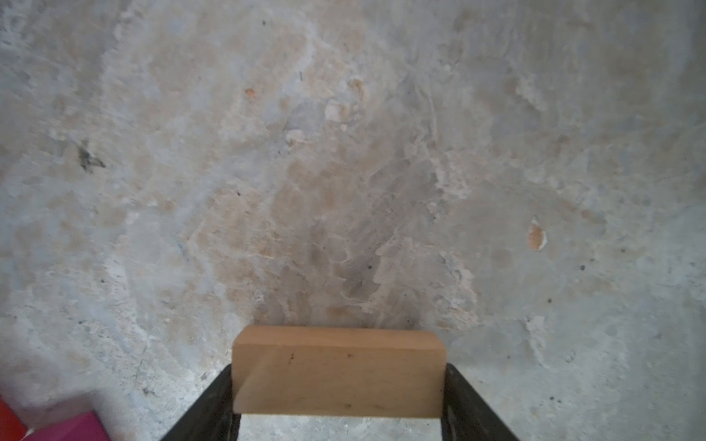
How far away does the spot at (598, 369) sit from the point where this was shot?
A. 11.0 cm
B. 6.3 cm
A
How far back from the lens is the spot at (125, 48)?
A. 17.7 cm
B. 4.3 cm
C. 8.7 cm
C
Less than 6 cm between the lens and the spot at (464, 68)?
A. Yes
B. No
B
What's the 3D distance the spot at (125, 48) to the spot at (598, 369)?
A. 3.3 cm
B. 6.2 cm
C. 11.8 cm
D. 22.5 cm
D
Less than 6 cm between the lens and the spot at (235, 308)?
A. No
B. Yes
A
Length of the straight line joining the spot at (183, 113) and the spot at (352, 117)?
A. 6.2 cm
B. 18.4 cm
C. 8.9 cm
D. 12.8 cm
A
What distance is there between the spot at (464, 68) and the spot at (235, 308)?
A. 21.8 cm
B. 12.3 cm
B
